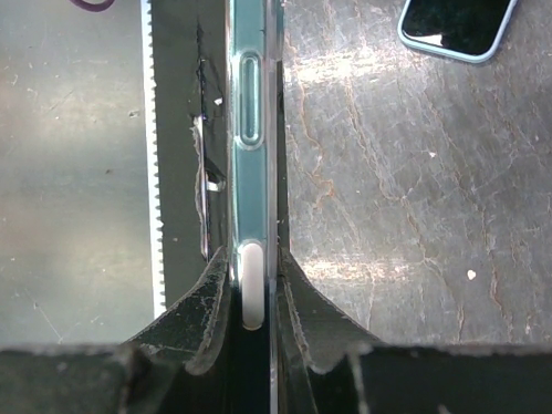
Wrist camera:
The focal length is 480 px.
Identify whichever of the spot at 301,149 and the spot at 531,342 lies farther from the camera.
=> the spot at 301,149
Taking the spot at 222,350 as the closer one, how much farther is the spot at 439,311? In cm, please.
=> 30.4 cm
The spot at 142,312 and the spot at 454,173: which of them is farther from the lens?
=> the spot at 142,312
How far off is the spot at 430,235 from whoever took this picture? In cm, please.
=> 38.6 cm
